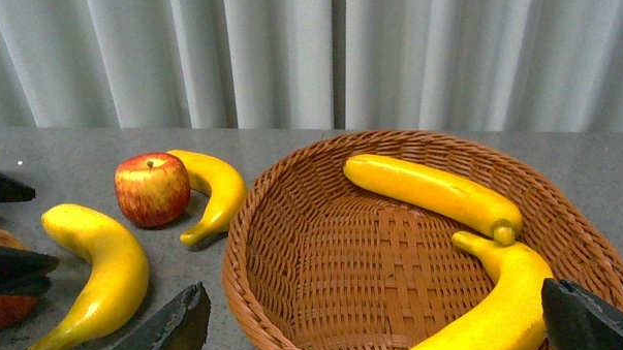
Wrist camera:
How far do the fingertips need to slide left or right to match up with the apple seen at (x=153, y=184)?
17.1 centimetres left

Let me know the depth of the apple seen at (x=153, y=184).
37.8 centimetres

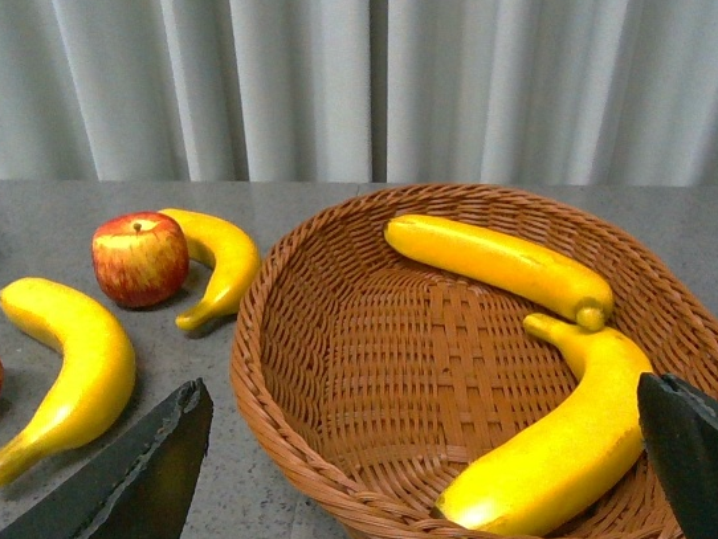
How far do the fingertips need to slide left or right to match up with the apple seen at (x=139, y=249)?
17.1 centimetres left

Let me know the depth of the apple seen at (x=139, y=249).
37.8 centimetres

